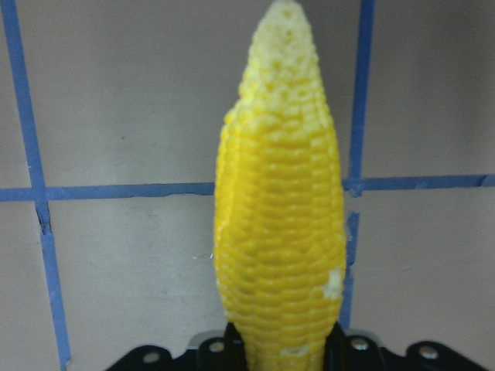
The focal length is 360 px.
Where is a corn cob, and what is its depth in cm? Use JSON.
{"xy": [279, 250], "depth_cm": 11.0}
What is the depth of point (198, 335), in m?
0.32
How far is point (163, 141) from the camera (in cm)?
27.9
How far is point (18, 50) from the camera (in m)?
0.26
